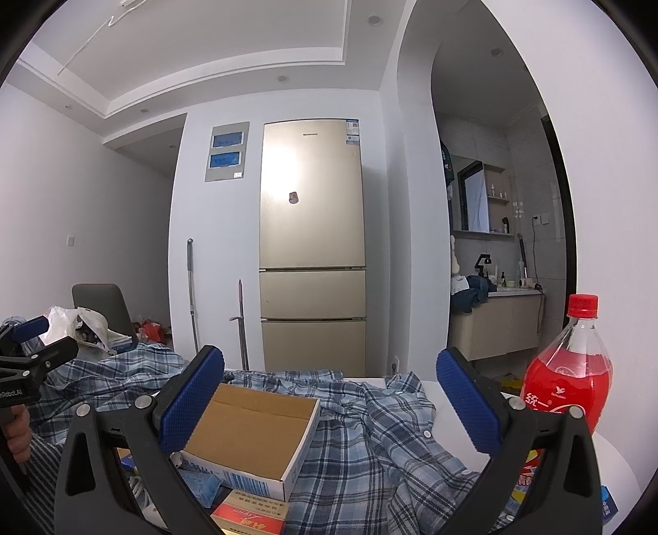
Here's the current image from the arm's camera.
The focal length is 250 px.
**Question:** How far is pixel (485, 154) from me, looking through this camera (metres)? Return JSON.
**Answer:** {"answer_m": 1.692}

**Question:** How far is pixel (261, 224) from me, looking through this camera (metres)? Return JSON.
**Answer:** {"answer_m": 1.210}

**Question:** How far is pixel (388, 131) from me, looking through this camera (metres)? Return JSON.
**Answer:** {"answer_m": 1.575}

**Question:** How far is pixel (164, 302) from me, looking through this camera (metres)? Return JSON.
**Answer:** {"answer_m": 3.090}

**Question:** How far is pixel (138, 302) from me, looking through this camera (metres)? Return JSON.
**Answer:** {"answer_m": 2.571}

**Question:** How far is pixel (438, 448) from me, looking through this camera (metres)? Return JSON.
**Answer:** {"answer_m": 0.244}

